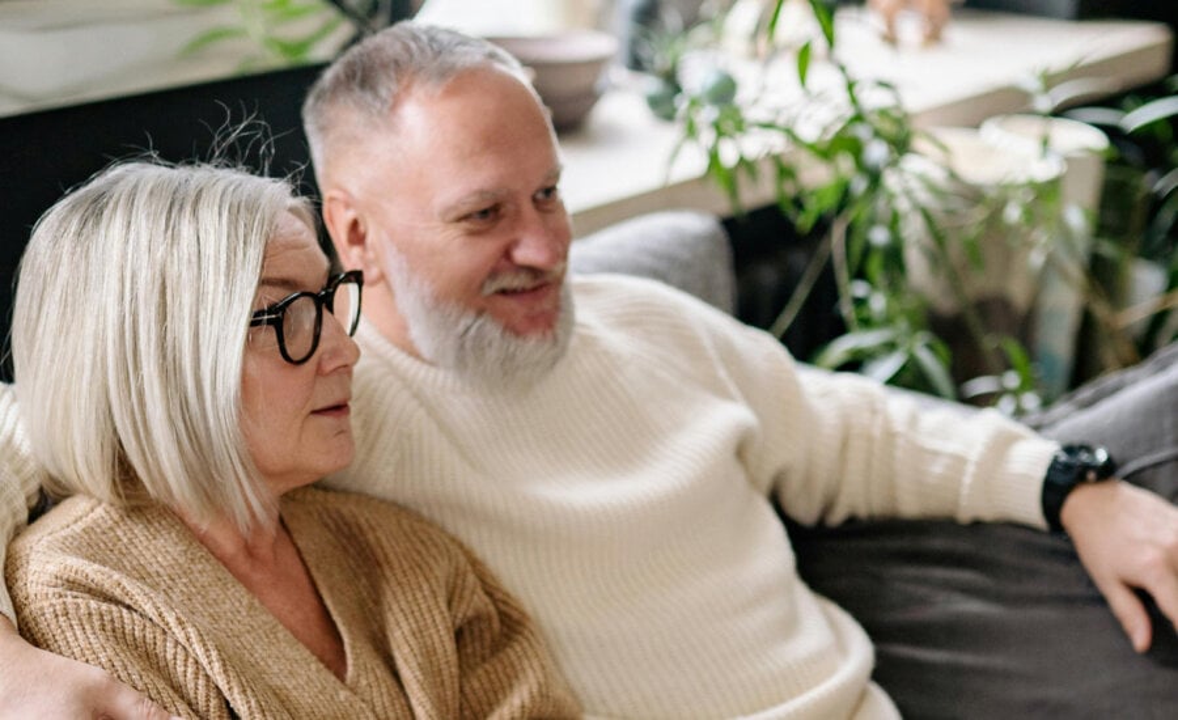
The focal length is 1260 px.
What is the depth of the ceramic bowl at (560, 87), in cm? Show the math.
Opposite edges: (490, 40), (615, 40)
Physical size ≈ 23.6 cm
Apparent size = 615 - 490 = 125 px
Distance from the camera = focal length × physical size / apparent size = 1260 × 23.6 / 125 = 237.9 cm
